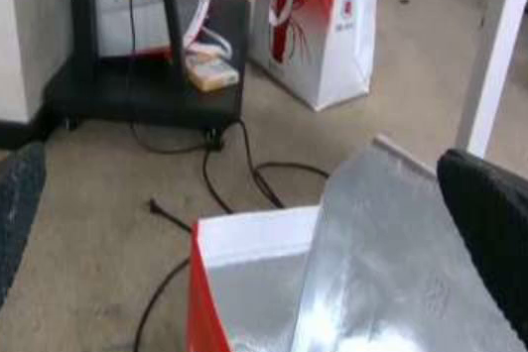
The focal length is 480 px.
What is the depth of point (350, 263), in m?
0.424
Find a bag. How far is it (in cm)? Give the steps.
Location: (315, 9)
Endpoints: (256, 2), (375, 15)
Apparent size = sqrt((375 - 256)^2 + (15 - 2)^2) = 120 px
Physical size: about 29.4 cm
Distance from the camera = focal length * physical size / apparent size = 480 * 29.4 / 120 = 117.6 cm
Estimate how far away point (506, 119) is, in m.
1.146
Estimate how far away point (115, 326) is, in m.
0.648
